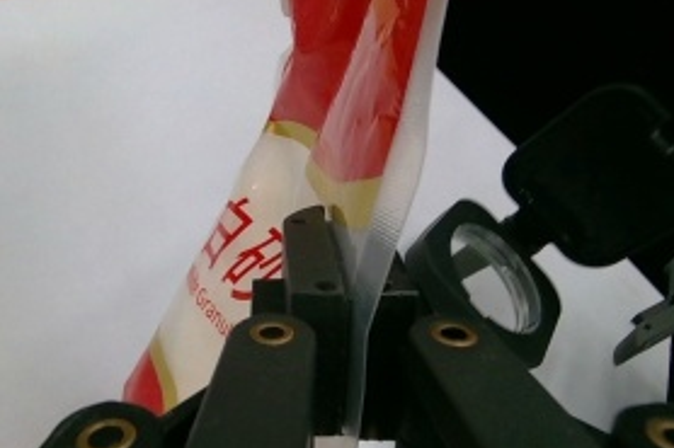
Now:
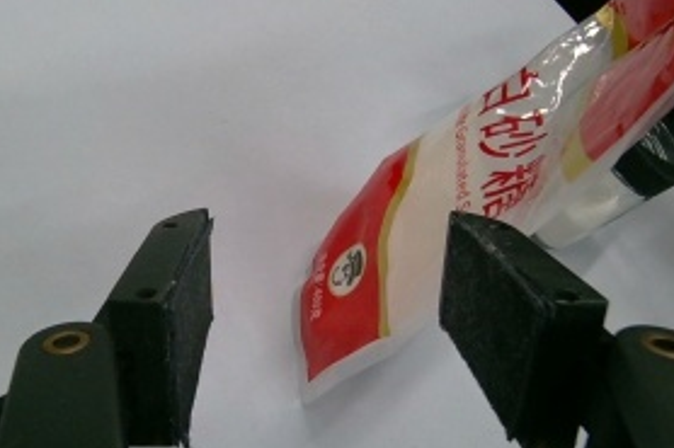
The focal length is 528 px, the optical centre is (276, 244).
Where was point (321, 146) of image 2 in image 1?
[75, 368]
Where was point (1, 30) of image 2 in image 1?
out of view
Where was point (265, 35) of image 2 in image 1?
out of view
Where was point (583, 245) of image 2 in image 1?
hidden
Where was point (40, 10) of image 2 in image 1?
out of view
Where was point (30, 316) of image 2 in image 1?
out of view
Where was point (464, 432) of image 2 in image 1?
out of view
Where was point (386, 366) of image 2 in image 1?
out of view
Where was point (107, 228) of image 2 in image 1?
out of view
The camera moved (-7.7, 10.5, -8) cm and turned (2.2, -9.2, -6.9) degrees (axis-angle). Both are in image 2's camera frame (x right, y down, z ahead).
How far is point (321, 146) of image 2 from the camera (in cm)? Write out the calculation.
Match in image 1: (75, 368)
Lens distortion: small
Corrected for the turn = (75, 368) rotated by (-2.2, 9.2, 6.9) degrees = (152, 364)
Parallax in y = 364 - 146 = 218 px
Pixels from centre = 364 - 244 = 120 px
Depth = (focal length * move down - pixels from centre * move ahead) / parallax = (528 * 10.5 - 120 * (-8)) / 218 = (5544 - (-960)) / 218 = 6504 / 218 = 29.8 cm
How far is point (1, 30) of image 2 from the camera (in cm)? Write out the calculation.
Match in image 1: out of view, so can't triangulate
Depth ≈ 24.0 cm
